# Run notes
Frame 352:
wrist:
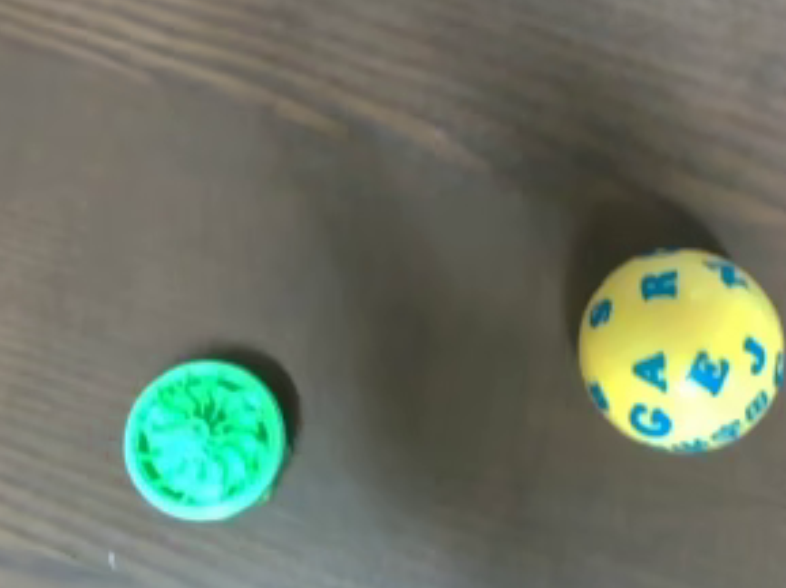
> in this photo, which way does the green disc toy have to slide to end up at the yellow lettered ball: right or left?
right
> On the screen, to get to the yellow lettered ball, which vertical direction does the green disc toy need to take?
up
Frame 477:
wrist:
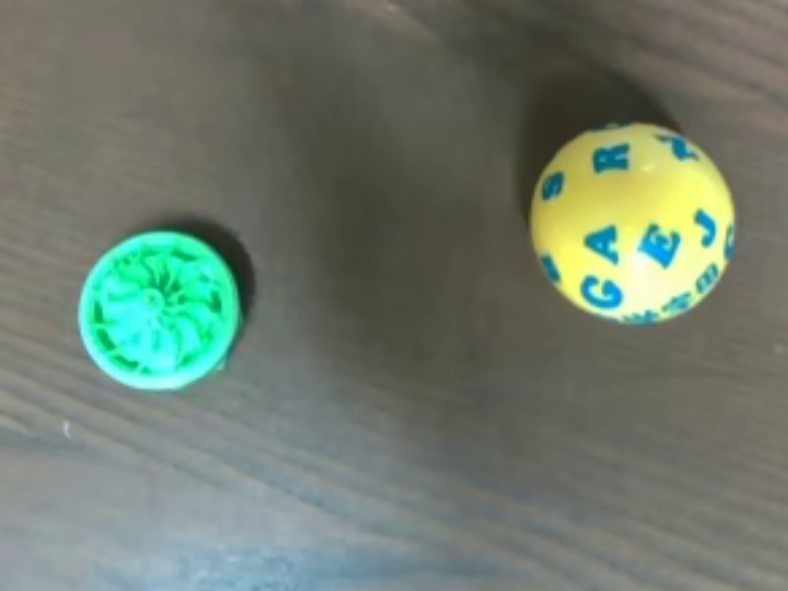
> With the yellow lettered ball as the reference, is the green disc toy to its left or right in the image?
left
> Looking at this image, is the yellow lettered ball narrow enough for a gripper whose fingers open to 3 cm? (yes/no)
no
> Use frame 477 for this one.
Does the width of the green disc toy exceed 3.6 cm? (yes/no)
yes
